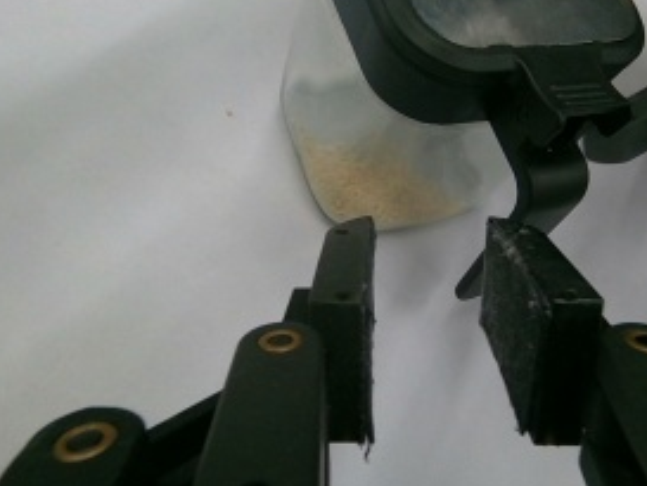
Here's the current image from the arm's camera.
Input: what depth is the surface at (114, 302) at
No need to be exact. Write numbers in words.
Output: Sixteen centimetres.
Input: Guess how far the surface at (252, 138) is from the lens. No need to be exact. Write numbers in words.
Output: Nineteen centimetres.
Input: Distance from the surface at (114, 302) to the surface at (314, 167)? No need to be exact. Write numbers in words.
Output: Eight centimetres.
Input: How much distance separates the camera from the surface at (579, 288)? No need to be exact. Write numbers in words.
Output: Seven centimetres.
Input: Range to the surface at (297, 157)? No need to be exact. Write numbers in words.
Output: Nineteen centimetres.
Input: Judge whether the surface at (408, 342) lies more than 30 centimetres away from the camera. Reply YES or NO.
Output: NO.
